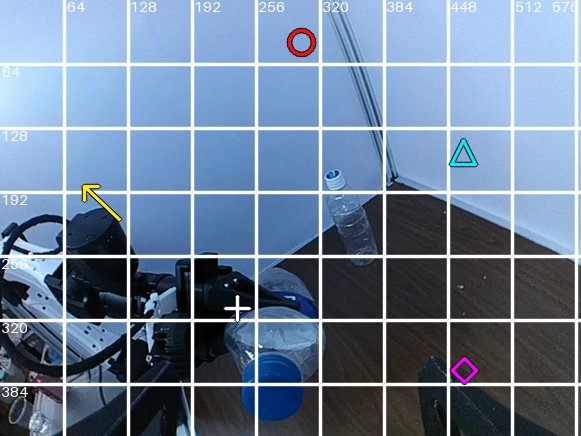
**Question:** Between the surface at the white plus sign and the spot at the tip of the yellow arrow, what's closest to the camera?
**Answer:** the surface at the white plus sign

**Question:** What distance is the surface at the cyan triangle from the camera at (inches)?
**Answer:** about 22.5 inches

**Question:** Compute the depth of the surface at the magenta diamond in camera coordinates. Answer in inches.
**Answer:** about 14.2 inches

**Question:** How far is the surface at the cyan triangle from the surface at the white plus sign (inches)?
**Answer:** about 22.2 inches

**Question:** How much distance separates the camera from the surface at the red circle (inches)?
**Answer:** about 24.6 inches

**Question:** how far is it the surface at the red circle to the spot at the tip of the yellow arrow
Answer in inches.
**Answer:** about 22.2 inches

